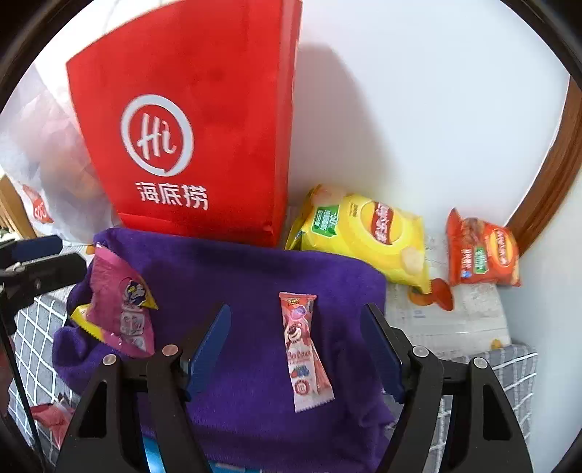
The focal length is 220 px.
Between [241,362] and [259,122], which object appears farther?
[241,362]

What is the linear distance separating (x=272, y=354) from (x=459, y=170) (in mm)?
352

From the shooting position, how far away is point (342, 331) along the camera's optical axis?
0.200 metres

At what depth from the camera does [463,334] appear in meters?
0.217

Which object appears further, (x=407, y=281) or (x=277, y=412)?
(x=407, y=281)

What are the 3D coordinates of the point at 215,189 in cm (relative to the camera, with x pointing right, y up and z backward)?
(-7.2, 5.2, -18.9)

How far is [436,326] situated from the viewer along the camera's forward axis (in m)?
0.226

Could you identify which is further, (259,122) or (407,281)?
(407,281)

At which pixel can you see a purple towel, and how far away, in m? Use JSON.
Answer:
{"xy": [236, 276], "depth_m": 0.241}

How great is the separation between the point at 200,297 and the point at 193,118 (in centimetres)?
17.6

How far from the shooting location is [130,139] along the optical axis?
150 millimetres

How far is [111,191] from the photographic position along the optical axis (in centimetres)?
20.3

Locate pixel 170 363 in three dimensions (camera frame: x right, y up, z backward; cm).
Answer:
(-4.4, -4.1, -6.2)

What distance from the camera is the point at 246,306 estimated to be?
223 millimetres

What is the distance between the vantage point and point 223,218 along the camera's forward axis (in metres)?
0.213

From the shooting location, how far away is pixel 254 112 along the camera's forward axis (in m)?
0.132

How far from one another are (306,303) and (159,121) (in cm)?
21.5

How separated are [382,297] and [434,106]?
0.241m
